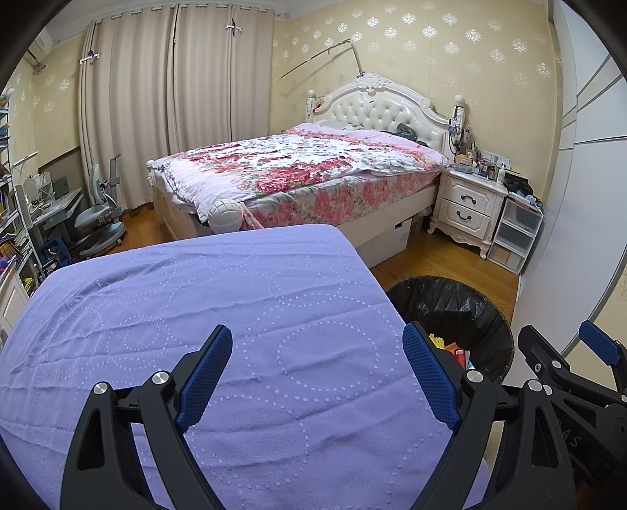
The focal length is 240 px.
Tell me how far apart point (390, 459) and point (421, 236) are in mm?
1826

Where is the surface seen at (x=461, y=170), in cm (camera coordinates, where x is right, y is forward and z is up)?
(110.5, 149.4, 70.9)

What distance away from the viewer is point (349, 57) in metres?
1.930

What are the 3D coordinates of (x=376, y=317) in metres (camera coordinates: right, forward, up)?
(0.070, 0.274, -0.063)

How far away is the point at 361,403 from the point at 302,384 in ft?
0.188

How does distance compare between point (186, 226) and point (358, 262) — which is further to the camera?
point (186, 226)

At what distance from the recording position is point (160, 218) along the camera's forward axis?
6.217ft

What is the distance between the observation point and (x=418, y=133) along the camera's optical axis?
1.802 meters

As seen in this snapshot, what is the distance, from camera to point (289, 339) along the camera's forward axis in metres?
0.250

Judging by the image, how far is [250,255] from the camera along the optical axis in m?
0.381

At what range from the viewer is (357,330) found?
0.259 metres

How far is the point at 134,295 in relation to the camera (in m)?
0.291

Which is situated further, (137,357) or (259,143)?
(259,143)

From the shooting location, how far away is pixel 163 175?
1.099m

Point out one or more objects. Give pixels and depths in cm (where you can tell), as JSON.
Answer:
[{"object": "bin", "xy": [450, 310], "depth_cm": 42.7}, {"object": "desk chair", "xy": [98, 212]}, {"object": "purple cloth", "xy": [196, 298], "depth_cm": 29.7}]

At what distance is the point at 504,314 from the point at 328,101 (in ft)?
8.861

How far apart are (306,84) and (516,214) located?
2806 mm

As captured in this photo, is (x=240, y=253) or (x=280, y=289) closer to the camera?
(x=280, y=289)
